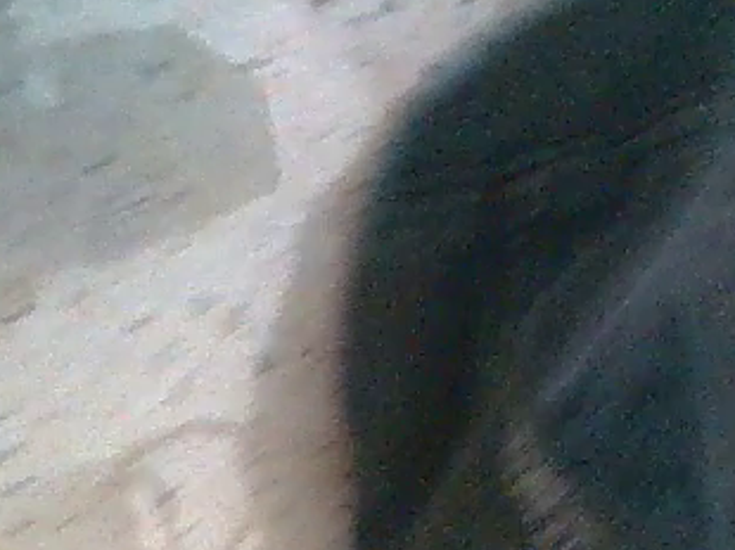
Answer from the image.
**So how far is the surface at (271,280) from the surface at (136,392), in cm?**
2.7 centimeters

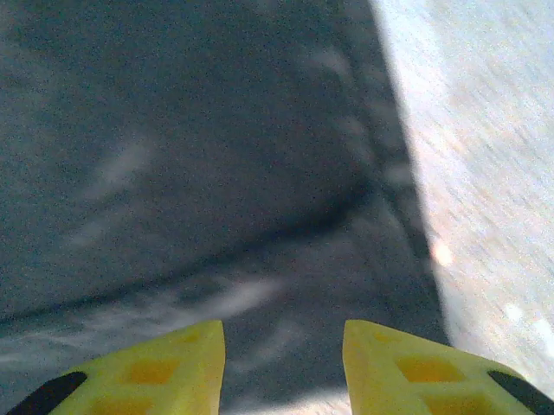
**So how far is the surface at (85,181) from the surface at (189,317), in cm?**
10.9 centimeters

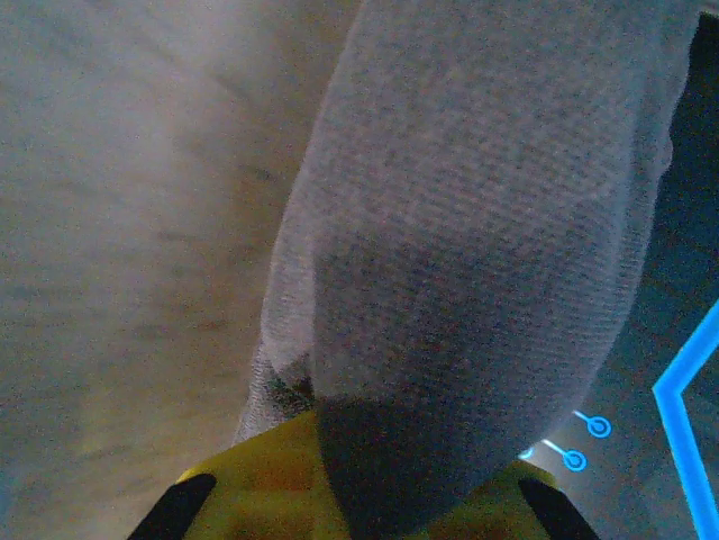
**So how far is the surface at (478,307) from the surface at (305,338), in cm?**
2.8 centimeters

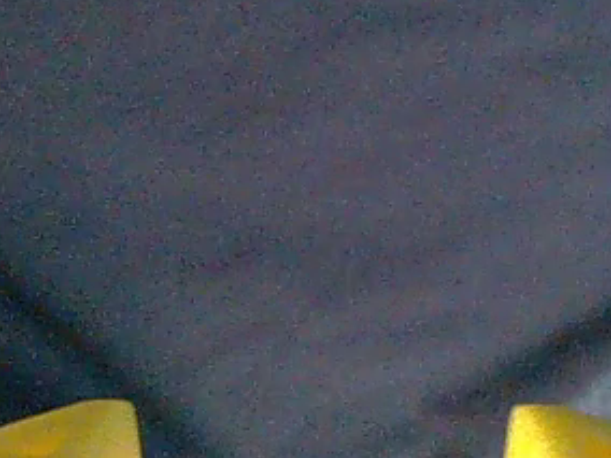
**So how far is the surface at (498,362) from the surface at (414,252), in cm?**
6.6 centimeters

